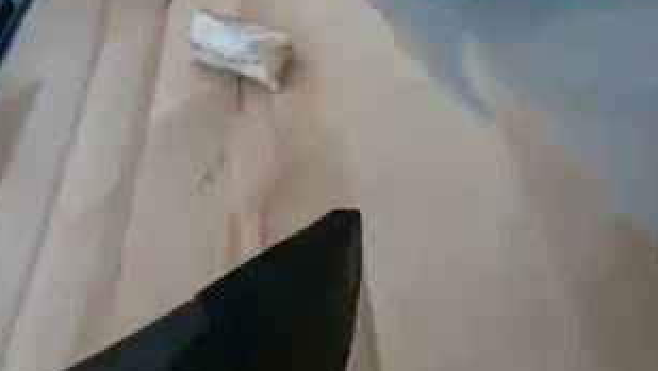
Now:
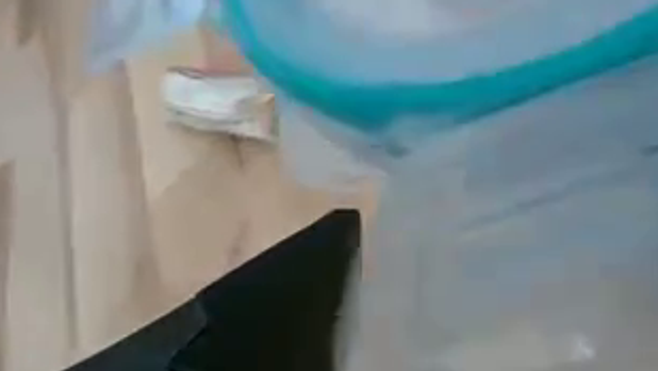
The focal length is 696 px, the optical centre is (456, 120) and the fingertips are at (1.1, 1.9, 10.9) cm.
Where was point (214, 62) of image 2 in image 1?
[242, 9]
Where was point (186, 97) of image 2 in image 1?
[208, 34]
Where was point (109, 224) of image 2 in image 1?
[108, 140]
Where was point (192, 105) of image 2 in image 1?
[211, 41]
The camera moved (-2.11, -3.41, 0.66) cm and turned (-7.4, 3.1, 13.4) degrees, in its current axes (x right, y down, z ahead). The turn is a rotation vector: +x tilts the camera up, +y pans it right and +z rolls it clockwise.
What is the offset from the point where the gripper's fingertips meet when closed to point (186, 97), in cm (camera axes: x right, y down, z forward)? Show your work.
Match in image 1: (208, 34)
Lens distortion: small
Without the rotation = (208, 34) rotated by (7.4, -3.1, -13.4) degrees = (135, 6)
Shift in y = 6 − 97 = -91 px
Pixels from centre = 6 − 120 = -114 px
Depth = (focal length × move down − pixels from centre × move ahead) / shift = (696 × (-3.41) − (-114) × 0.66) / (-91) = (-2373.36 − (-75.24)) / (-91) = -2298.12 / (-91) = 25.3 cm
Right of the camera = (x − centre x) × depth / focal length = (186 − 456) × 25.3 / 696 = -9.8 cm
Down from the camera = (y − centre y) × depth / focal length = (97 − 120) × 25.3 / 696 = -0.8 cm
From the fingertips = (right, down, depth) − fingertips = (-9.8, -0.8, 25.3) − (1.1, 1.9, 10.9) = (-10.9, -2.7, 14.4) cm
Between the fingers? no
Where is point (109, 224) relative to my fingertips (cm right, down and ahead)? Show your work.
Match in image 1: (108, 140)
Lens distortion: small
Without the rotation = (108, 140) rotated by (7.4, -3.1, -13.4) degrees = (65, 137)
Shift in y = 137 − 224 = -87 px
Pixels from centre = 137 − 120 = 17 px
Depth = (focal length × move down − pixels from centre × move ahead) / shift = (696 × (-3.41) − 17 × 0.66) / (-87) = (-2373.36 − 11.22) / (-87) = -2384.58 / (-87) = 27.4 cm
Right of the camera = (x − centre x) × depth / focal length = (109 − 456) × 27.4 / 696 = -13.7 cm
Down from the camera = (y − centre y) × depth / focal length = (224 − 120) × 27.4 / 696 = 4.1 cm
From the fingertips = (right, down, depth) − fingertips = (-13.7, 4.1, 27.4) − (1.1, 1.9, 10.9) = (-14.8, 2.2, 16.5) cm
Between the fingers? no
